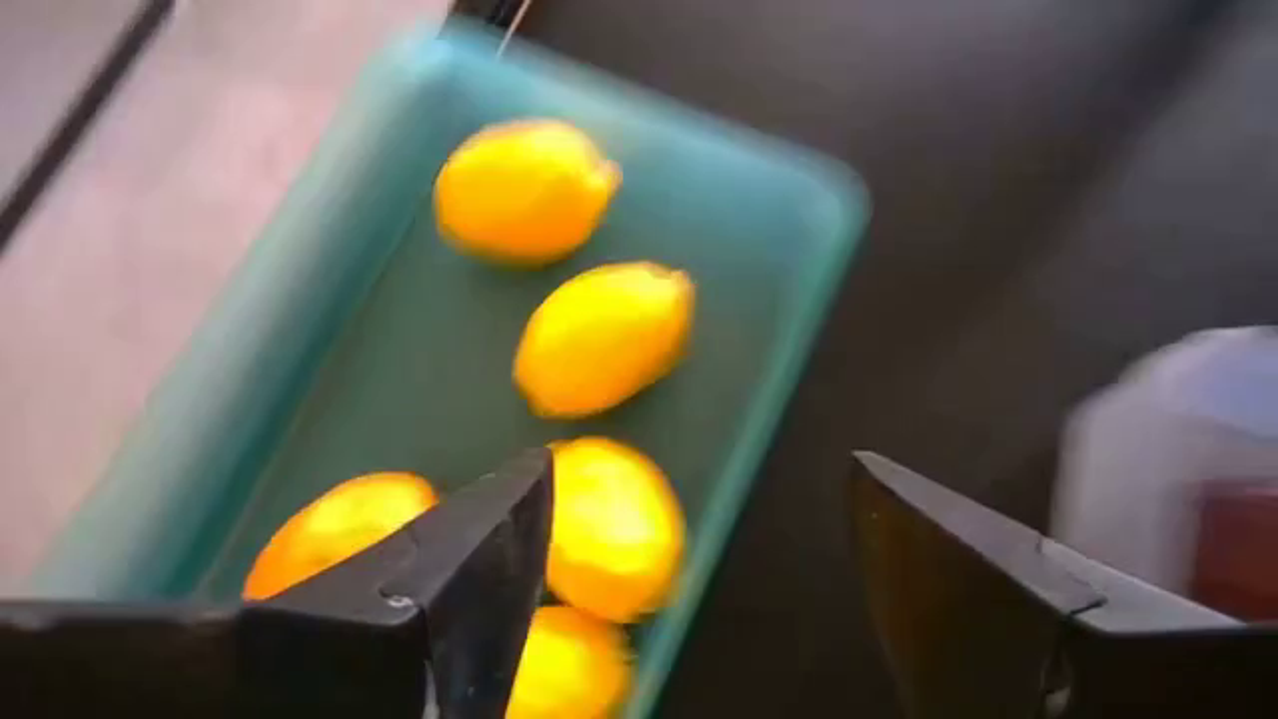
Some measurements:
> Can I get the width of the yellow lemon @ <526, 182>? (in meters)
roughly 0.055 m
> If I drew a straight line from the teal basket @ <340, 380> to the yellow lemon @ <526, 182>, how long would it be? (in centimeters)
About 11.0 cm.
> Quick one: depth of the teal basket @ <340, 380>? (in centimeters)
It's roughly 25.5 cm from the lens.
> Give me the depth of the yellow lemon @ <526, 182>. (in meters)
Approximately 0.224 m.
